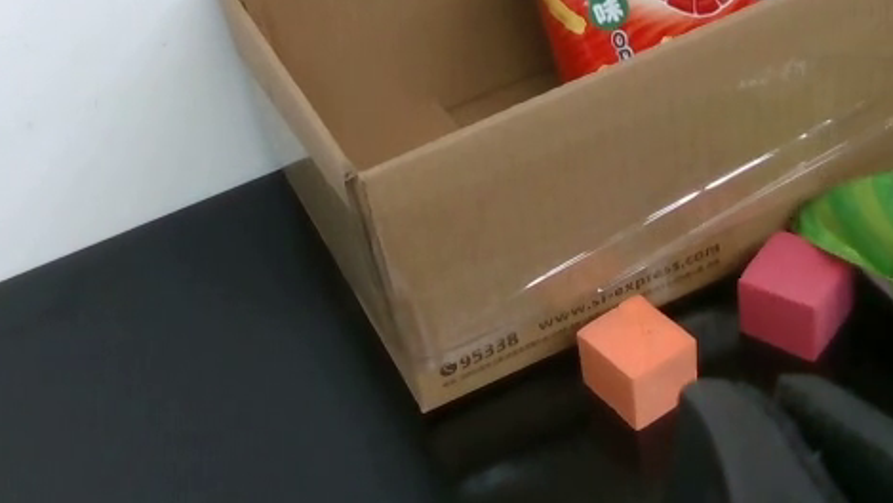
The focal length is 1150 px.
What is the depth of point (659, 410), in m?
0.511
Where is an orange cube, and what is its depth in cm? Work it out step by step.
Location: (638, 357)
Opposite edges: (599, 396), (673, 322)
Span in pixels = √((673 - 599)² + (396 - 322)²) = 105 px
True span ≈ 4.7 cm
Depth = focal length × true span / span in pixels = 1150 × 4.7 / 105 = 51.5 cm
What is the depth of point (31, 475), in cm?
57.2
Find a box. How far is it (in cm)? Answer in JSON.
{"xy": [494, 204], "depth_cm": 47.3}
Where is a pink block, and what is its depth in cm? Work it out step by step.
Location: (794, 290)
Opposite edges: (768, 342), (820, 250)
Span in pixels = √((820 - 768)² + (342 - 250)²) = 106 px
True span ≈ 4.8 cm
Depth = focal length × true span / span in pixels = 1150 × 4.8 / 106 = 52.1 cm
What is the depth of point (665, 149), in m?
0.490
